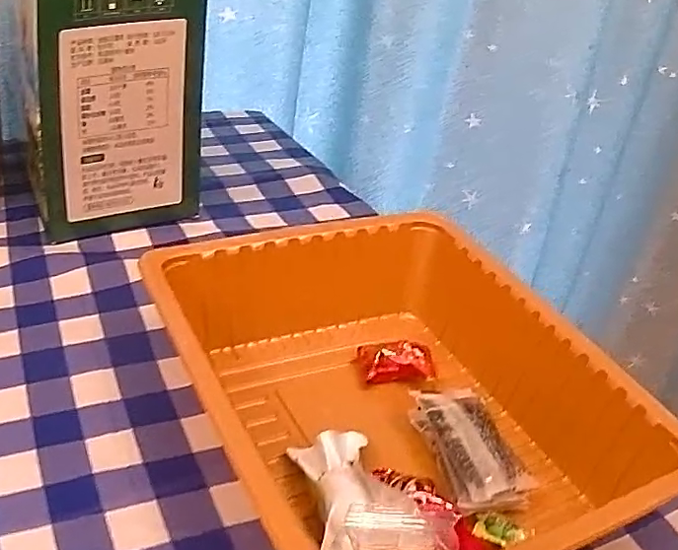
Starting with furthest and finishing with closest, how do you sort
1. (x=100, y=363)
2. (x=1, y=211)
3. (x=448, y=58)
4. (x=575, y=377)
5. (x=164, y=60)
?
(x=448, y=58), (x=1, y=211), (x=164, y=60), (x=100, y=363), (x=575, y=377)

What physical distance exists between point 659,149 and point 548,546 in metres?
0.929

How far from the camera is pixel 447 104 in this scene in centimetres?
92.9

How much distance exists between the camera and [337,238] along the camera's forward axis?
0.476 metres

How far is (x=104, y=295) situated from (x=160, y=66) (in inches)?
6.75

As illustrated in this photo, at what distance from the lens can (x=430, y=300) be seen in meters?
0.501

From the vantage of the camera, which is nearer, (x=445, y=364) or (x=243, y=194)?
(x=445, y=364)

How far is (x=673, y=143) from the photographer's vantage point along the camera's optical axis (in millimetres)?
1047

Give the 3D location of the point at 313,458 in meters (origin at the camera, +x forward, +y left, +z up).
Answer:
(0.367, 0.014, -0.093)

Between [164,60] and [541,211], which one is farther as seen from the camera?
[541,211]

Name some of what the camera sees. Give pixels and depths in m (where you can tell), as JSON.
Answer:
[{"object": "white packet", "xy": [335, 475], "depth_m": 0.344}, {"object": "orange tray", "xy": [626, 372]}, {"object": "dark clear-wrapped bar", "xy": [468, 449]}, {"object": "green box", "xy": [113, 96], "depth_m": 0.513}]

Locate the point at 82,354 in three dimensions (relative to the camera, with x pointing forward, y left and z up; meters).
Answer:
(0.438, 0.160, -0.045)

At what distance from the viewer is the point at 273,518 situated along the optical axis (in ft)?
0.886

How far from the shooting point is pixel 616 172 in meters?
1.034

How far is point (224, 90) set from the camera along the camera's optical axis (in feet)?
2.769

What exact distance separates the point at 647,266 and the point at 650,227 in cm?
7.8

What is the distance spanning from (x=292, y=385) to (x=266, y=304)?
57 millimetres

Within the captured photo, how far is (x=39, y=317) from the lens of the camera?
463 millimetres
